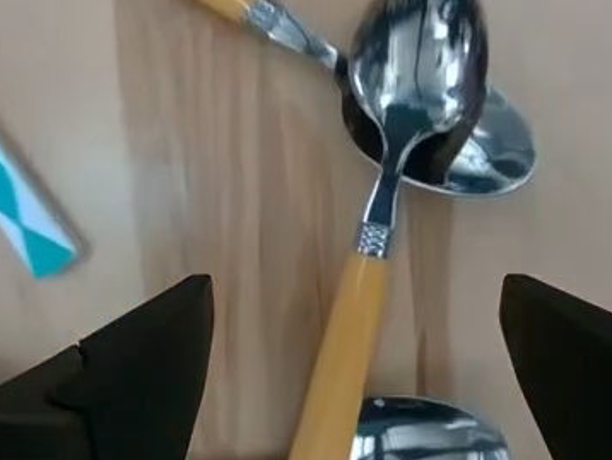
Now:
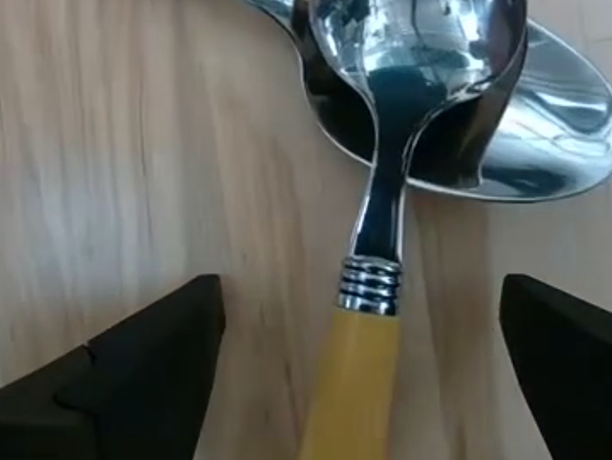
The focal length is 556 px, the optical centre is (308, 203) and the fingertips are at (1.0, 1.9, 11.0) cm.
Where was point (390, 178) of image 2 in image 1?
[389, 179]
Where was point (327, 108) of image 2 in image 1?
[354, 129]
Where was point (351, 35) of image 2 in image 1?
[374, 79]
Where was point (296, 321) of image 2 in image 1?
[325, 257]
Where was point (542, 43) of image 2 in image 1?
[492, 94]
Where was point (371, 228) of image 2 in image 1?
[377, 206]
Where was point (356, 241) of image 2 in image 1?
[367, 213]
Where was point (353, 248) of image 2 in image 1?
[365, 217]
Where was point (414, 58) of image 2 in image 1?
[412, 98]
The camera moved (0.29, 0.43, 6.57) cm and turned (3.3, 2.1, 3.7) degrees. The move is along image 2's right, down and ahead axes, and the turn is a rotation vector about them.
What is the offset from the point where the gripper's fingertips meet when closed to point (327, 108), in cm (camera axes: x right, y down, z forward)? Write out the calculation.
In image 1: (354, 129)
Lens distortion: small
Corrected for the turn = (354, 129) rotated by (-3.3, -2.1, -3.7) degrees = (330, 159)
Parallax in y = 159 - 108 = 51 px
Pixels from centre = 159 - 203 = -44 px
Depth = (focal length * move down - pixels from centre * move ahead) / parallax = (556 * 0.43 - (-44) * 6.57) / 51 = (239.08 - (-289.08)) / 51 = 528.16 / 51 = 10.4 cm
Right of the camera = (x - centre x) * depth / focal length = (327 - 308) * 10.4 / 556 = 0.4 cm
Down from the camera = (y - centre y) * depth / focal length = (108 - 203) * 10.4 / 556 = -1.8 cm
Offset = (right, down, depth) - fingertips = (0.4, -1.8, 10.4) - (1.0, 1.9, 11.0) = (-0.6, -3.7, -0.6) cm
If I closed now, would that point be between the fingertips? no
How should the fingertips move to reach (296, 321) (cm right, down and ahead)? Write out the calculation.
In image 1: (325, 257)
Lens distortion: small
Corrected for the turn = (325, 257) rotated by (-3.3, -2.1, -3.7) degrees = (309, 289)
Parallax in y = 289 - 321 = -32 px
Pixels from centre = 289 - 203 = 86 px
Depth = (focal length * move down - pixels from centre * move ahead) / parallax = (556 * 0.43 - 86 * 6.57) / (-32) = (239.08 - 565.02) / (-32) = -325.94 / (-32) = 10.2 cm
Right of the camera = (x - centre x) * depth / focal length = (296 - 308) * 10.2 / 556 = -0.2 cm
Down from the camera = (y - centre y) * depth / focal length = (321 - 203) * 10.2 / 556 = 2.2 cm
Offset = (right, down, depth) - fingertips = (-0.2, 2.2, 10.2) - (1.0, 1.9, 11.0) = (-1.2, 0.3, -0.8) cm
If I closed now, would that point be between the fingertips? yes
